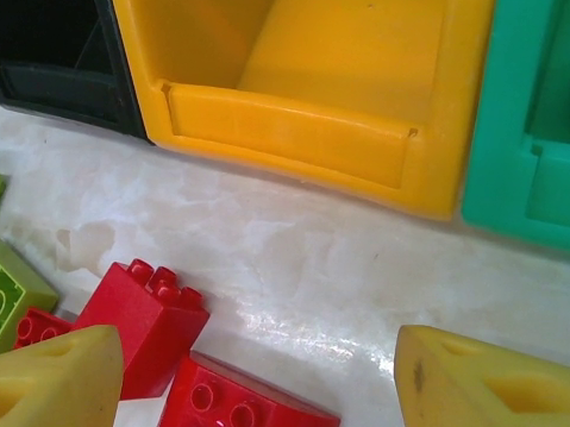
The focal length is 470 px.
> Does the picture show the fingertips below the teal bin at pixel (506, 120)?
Yes.
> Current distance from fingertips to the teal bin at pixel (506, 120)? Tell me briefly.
Around 3.0 inches to the teal bin at pixel (506, 120).
